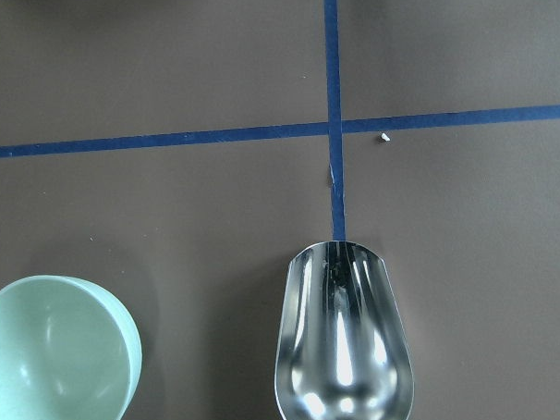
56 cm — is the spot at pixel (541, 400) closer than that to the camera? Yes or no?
yes
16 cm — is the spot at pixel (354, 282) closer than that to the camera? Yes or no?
no
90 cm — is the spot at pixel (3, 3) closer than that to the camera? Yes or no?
yes
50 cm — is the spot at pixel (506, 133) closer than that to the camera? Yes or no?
yes
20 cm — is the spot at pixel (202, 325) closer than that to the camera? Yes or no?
no
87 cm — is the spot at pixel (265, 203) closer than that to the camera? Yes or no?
yes
